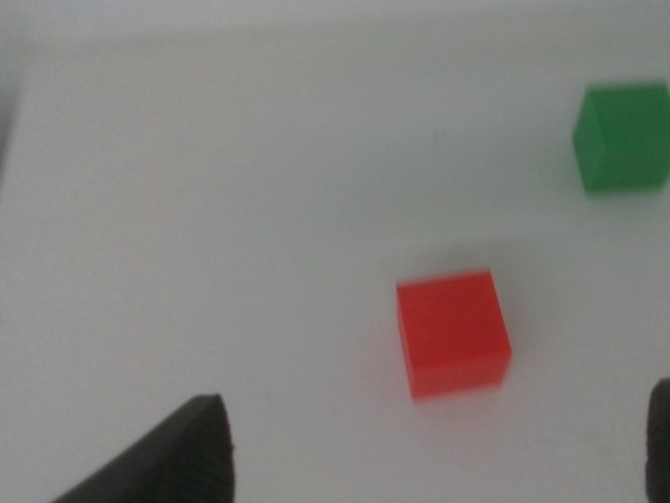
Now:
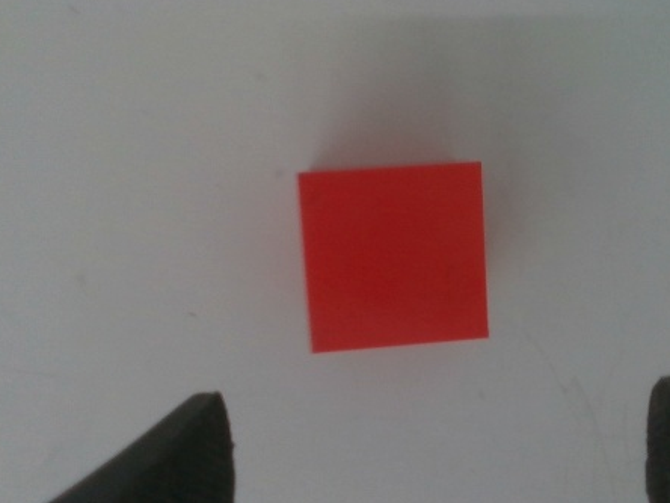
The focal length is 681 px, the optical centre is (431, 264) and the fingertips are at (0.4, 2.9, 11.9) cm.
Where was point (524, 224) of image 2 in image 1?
[531, 336]
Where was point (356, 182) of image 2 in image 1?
[426, 285]
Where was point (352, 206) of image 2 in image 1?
[425, 295]
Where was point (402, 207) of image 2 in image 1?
[452, 291]
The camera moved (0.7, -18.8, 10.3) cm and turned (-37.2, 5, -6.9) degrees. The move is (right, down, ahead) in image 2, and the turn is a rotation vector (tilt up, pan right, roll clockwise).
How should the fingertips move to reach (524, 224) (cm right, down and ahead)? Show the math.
Match in image 1: (531, 336)
Lens distortion: small
With the camera's turn undone = (531, 336) rotated by (37.2, -5, 6.9) degrees = (499, -135)
Disparity in y = -135 − 224 = -359 px
Pixels from centre = -135 − 264 = -399 px
Depth = (focal length × move down − pixels from centre × move ahead) / disparity = (681 × (-18.8) − (-399) × 10.3) / (-359) = (-12802.8 − (-4109.7)) / (-359) = -8693.1 / (-359) = 24.2 cm
Right of the camera = (x − centre x) × depth / focal length = (524 − 431) × 24.2 / 681 = 3.3 cm
Down from the camera = (y − centre y) × depth / focal length = (224 − 264) × 24.2 / 681 = -1.4 cm
From the fingertips = (right, down, depth) − fingertips = (3.3, -1.4, 24.2) − (0.4, 2.9, 11.9) = (2.9, -4.3, 12.3) cm
Between the fingers? no
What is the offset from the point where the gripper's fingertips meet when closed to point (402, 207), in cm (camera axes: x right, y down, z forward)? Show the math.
Match in image 1: (452, 291)
Lens distortion: small
With the camera's turn undone = (452, 291) rotated by (37.2, -5, 6.9) degrees = (416, -212)
Disparity in y = -212 − 207 = -419 px
Pixels from centre = -212 − 264 = -476 px
Depth = (focal length × move down − pixels from centre × move ahead) / disparity = (681 × (-18.8) − (-476) × 10.3) / (-419) = (-12802.8 − (-4902.8)) / (-419) = -7900 / (-419) = 18.9 cm
Right of the camera = (x − centre x) × depth / focal length = (402 − 431) × 18.9 / 681 = -0.8 cm
Down from the camera = (y − centre y) × depth / focal length = (207 − 264) × 18.9 / 681 = -1.6 cm
From the fingertips = (right, down, depth) − fingertips = (-0.8, -1.6, 18.9) − (0.4, 2.9, 11.9) = (-1.2, -4.5, 7.0) cm
Between the fingers? no
